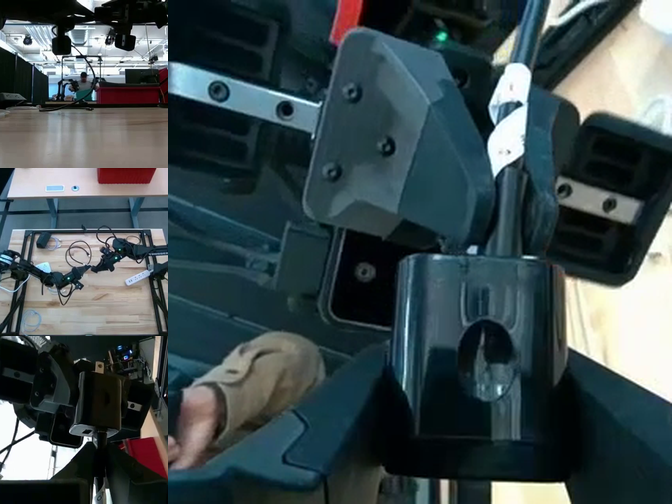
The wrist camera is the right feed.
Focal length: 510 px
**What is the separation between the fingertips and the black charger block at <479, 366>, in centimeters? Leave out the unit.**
2.2

